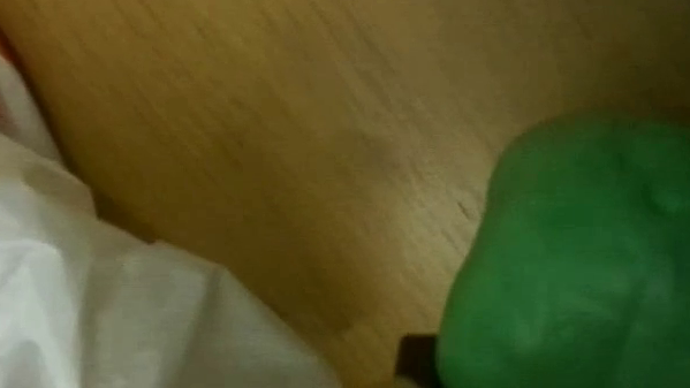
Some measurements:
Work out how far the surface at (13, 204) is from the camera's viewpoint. about 15.8cm
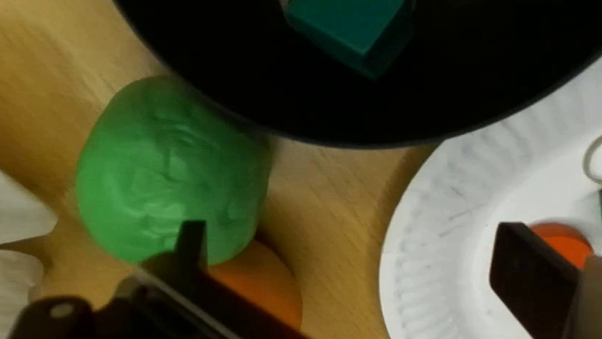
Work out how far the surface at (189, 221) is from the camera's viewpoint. about 14.7cm
